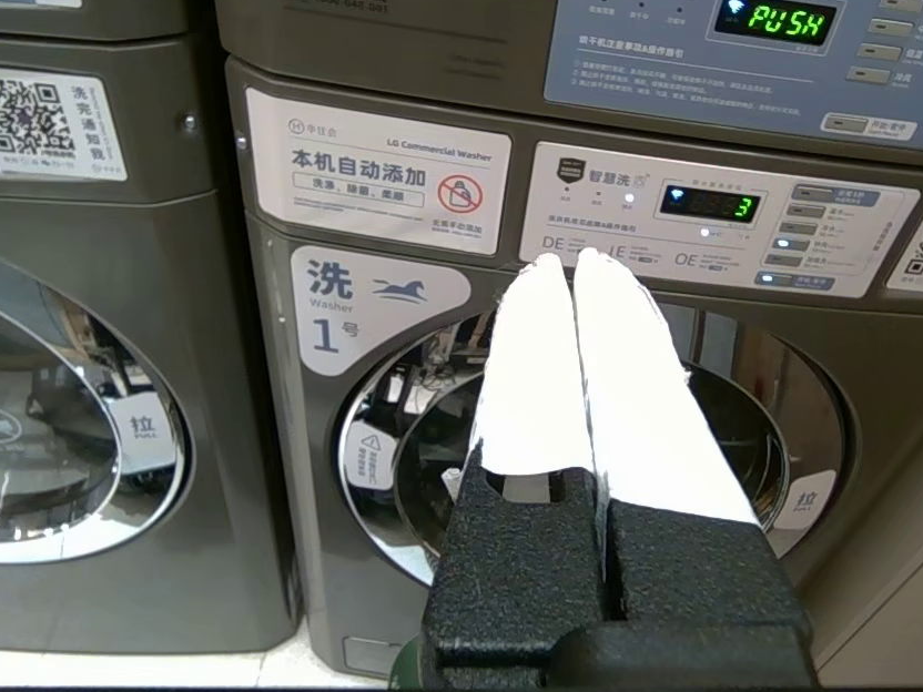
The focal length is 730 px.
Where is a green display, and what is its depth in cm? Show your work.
Position in the image: (797, 22)
Edges: (718, 10), (832, 27)
Size in pixels = sqrt((832 - 718)^2 + (27 - 10)^2) = 115 px
True size ≈ 7.0 cm
Depth = focal length * true size / size in pixels = 730 * 7.0 / 115 = 44.4 cm
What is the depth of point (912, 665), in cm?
103.6
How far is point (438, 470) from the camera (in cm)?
75.2
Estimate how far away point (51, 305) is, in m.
0.644
